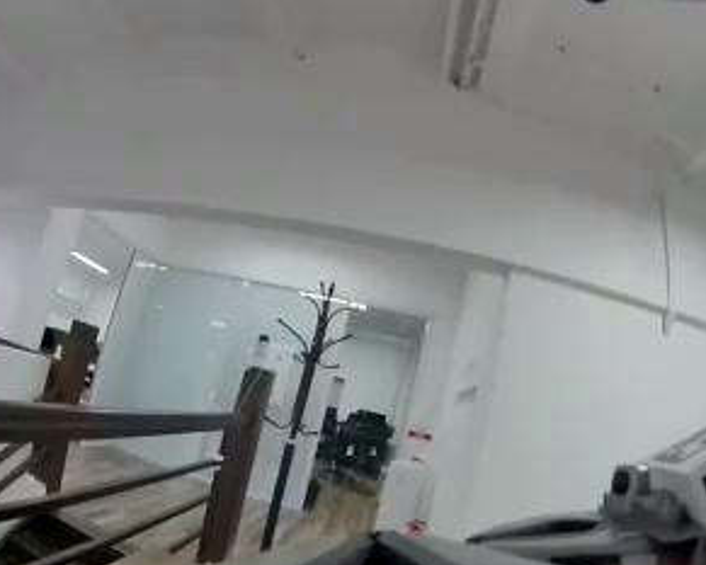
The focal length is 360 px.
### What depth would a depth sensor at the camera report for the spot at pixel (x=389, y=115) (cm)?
About 235 centimetres.

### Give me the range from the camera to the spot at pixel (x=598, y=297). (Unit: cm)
About 188 centimetres.

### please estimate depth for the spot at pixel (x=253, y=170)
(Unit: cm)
About 228 centimetres.

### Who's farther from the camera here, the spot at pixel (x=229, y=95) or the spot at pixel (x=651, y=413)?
The spot at pixel (x=229, y=95).

